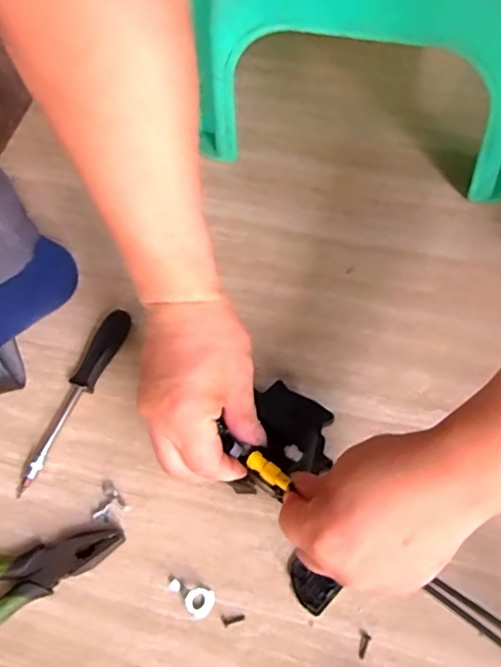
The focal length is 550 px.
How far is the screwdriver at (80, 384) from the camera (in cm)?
47.0
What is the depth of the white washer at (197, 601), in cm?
40.0
